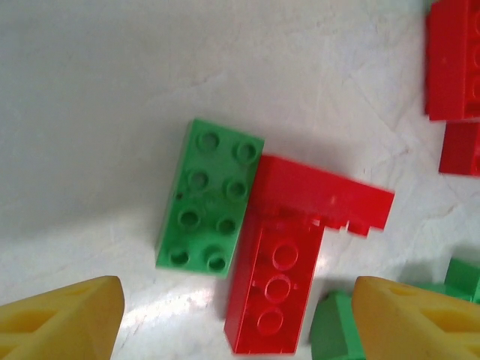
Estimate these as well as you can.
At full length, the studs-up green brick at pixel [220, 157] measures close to 6.1 cm.
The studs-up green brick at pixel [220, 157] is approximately 3.1 cm in width.
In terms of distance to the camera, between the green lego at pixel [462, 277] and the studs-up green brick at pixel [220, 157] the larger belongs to the green lego.
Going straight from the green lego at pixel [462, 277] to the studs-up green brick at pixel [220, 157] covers 17.7 cm.
